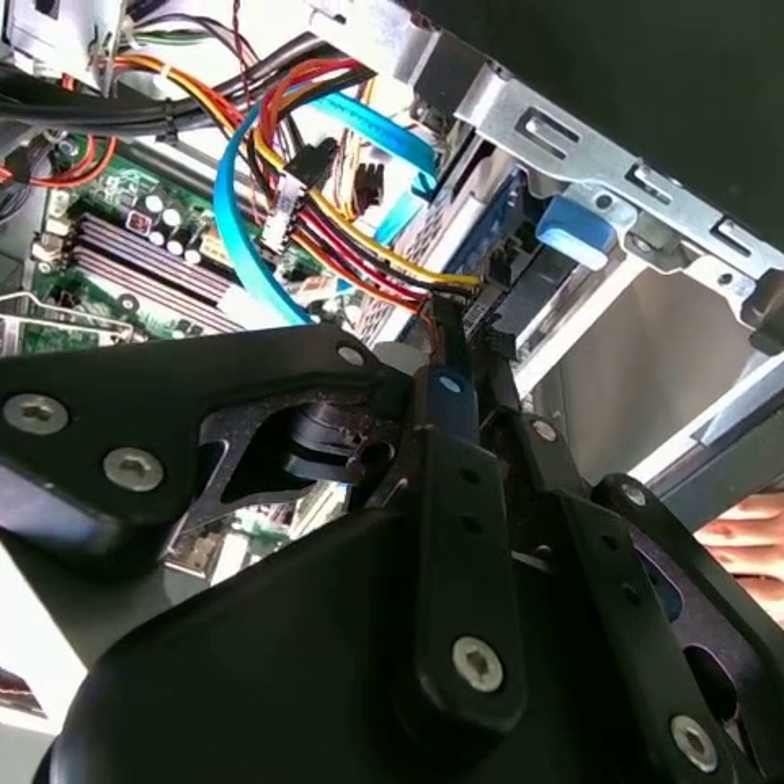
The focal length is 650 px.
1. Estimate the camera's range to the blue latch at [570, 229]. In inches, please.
5.6
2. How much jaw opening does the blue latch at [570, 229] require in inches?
0.4
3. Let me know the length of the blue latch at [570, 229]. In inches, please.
0.7
